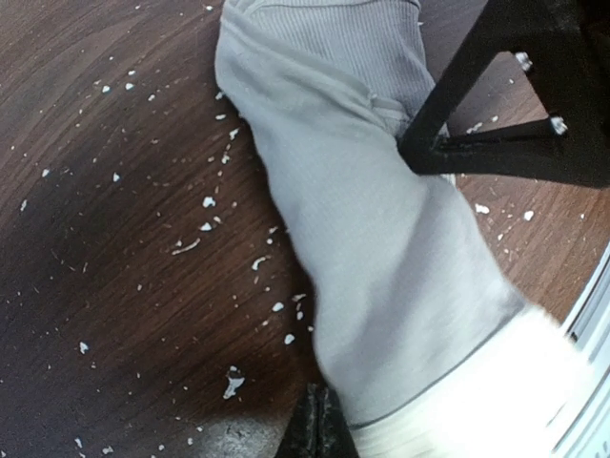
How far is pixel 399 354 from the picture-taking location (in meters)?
0.099

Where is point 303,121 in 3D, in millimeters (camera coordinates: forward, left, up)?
(113, 4, 43)

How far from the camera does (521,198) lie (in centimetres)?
14.1

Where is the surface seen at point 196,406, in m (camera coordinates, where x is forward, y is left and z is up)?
(0.111, 0.047, -0.068)

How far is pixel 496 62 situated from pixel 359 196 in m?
0.131

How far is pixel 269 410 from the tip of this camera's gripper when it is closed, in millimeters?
34

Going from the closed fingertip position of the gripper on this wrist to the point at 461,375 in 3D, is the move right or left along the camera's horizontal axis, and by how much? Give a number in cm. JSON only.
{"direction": "right", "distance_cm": 5.2}

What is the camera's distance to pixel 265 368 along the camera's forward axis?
117 mm

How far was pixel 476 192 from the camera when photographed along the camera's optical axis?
0.136m

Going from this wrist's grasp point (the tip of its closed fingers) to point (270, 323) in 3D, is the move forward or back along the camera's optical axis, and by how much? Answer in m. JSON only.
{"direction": "forward", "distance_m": 0.025}

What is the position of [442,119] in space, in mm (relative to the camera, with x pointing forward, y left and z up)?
(99, -44, 41)

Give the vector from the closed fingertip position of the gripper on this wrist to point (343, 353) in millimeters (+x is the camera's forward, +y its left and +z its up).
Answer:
(9, -9, 14)

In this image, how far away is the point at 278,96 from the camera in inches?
4.50

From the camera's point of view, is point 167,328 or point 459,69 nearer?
point 459,69

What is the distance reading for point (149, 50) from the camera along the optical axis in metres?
0.119

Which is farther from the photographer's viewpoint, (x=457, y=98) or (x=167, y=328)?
(x=167, y=328)

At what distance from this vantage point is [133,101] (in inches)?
4.58

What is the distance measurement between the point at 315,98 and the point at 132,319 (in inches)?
4.41

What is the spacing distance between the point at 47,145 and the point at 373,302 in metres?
0.157

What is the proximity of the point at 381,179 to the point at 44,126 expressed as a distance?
0.155 meters

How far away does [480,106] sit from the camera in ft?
0.464

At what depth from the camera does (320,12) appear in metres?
0.125

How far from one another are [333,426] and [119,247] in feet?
0.333

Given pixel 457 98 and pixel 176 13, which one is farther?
pixel 176 13

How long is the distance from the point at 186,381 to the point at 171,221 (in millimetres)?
63
